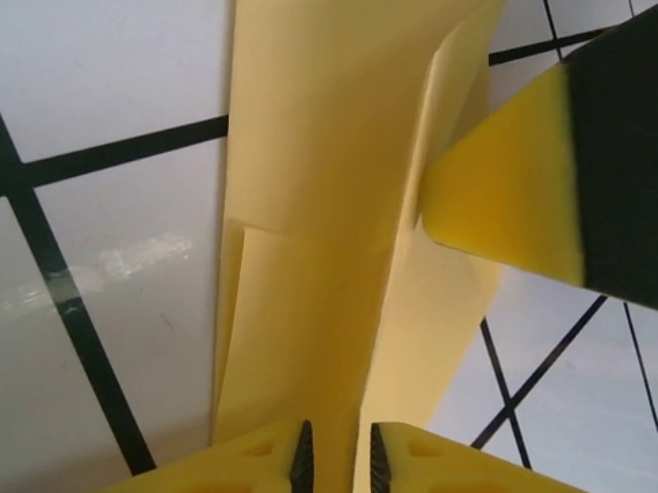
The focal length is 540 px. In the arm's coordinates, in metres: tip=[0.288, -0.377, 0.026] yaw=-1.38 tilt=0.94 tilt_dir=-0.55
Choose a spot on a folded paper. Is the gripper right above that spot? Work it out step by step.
Folded paper: pixel (337, 126)
Going straight down, the gripper lands at: (282, 434)
Error right in the picture ≈ 0.012 m
Error up in the picture ≈ 0.068 m
Picture right, in the arm's axes = (cos(yaw), sin(yaw)) = (cos(-1.38), sin(-1.38)) = (0.190, -0.982)
Picture up, in the arm's axes = (-sin(yaw), cos(yaw)) = (0.982, 0.190)
Move = error right × picture right + error up × picture up = 0.012 × (0.190, -0.982) + 0.068 × (0.982, 0.190) = (0.069, 0.001) m
New position = tip + move = (0.288, -0.377) + (0.069, 0.001) = (0.357, -0.376) m
Length of the move = √(0.069² + 0.001²) = 0.069 m
Lined up (within 0.02 m)? 0.069 ≥ 0.02, so no
